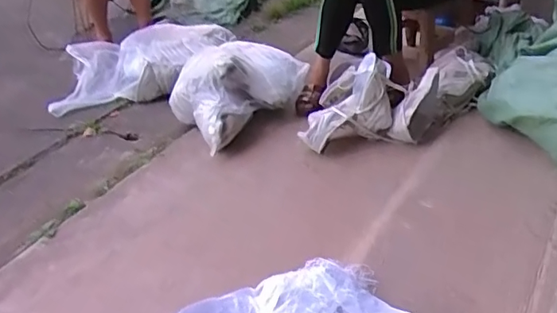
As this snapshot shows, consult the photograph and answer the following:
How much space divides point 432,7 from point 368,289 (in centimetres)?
132.4

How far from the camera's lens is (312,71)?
6.245 feet

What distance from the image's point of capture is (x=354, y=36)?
237.8 cm

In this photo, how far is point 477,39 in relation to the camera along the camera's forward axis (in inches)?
78.19

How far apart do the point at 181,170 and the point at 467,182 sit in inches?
32.38

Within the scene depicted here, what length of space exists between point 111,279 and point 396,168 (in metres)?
0.846

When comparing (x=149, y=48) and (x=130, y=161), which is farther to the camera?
(x=149, y=48)

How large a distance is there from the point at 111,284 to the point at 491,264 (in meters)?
0.830

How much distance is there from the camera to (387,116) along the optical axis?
5.213 ft

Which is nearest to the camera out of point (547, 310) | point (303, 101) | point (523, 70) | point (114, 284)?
point (547, 310)

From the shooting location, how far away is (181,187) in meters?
1.552

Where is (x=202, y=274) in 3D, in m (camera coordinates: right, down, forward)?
(-0.182, 0.284, 1.283)

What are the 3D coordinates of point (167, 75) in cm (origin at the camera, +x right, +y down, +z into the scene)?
(-45.6, -33.1, 219.4)

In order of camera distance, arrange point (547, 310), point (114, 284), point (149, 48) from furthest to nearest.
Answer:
point (149, 48), point (114, 284), point (547, 310)

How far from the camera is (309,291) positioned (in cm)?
105.7

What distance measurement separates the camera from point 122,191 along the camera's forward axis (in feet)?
5.070

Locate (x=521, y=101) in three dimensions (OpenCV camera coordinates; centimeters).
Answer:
(61.3, -13.9, 134.7)

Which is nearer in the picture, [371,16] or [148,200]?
[148,200]

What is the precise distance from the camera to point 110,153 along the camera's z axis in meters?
1.912

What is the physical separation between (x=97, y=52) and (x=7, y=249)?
1.216 metres

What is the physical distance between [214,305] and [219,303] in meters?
0.015

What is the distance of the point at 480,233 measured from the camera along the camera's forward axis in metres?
1.219

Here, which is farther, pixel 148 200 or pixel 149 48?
pixel 149 48
